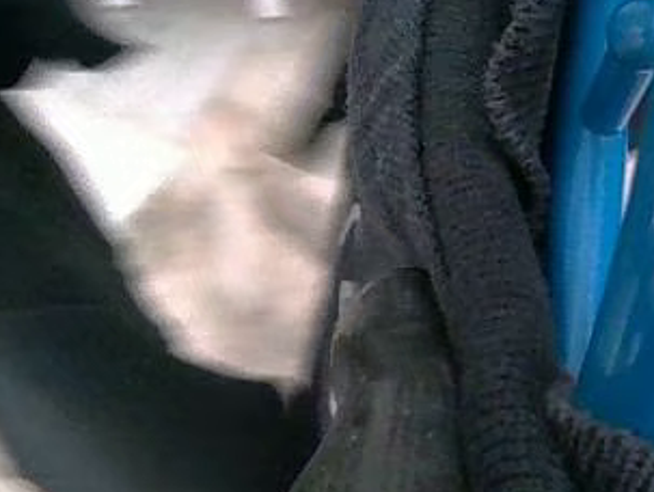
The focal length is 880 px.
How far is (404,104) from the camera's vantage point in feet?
0.301

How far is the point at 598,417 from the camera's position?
5.8 centimetres

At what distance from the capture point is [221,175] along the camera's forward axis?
3.263 ft

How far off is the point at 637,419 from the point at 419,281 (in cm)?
3.0

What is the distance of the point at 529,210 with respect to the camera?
0.279ft

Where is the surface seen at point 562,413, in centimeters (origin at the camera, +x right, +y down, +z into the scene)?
(1.6, 1.2, 5.8)

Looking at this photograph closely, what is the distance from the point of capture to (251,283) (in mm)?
921

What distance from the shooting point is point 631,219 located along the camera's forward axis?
5.8 centimetres

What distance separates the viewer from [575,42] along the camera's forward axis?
3.48 inches

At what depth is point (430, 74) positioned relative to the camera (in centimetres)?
9.2

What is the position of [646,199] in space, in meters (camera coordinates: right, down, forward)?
(0.021, -0.003, 0.056)

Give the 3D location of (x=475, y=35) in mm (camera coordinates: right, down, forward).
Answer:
(16, -23, 93)

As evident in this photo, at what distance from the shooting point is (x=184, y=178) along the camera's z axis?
3.274 feet
